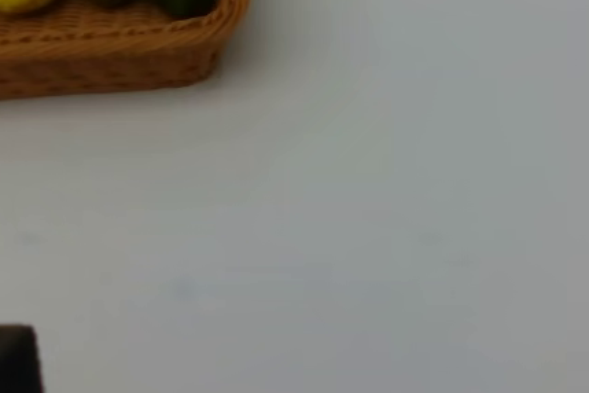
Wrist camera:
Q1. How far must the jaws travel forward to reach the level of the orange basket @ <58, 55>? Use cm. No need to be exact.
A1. 38 centimetres

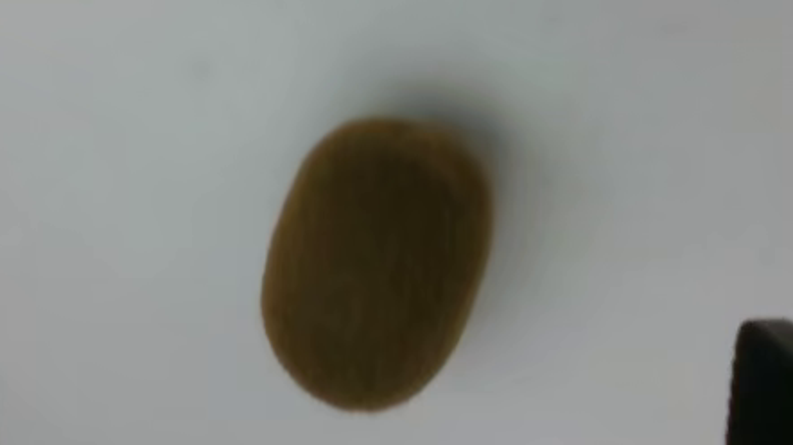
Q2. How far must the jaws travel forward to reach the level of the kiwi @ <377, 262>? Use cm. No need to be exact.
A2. 12 centimetres

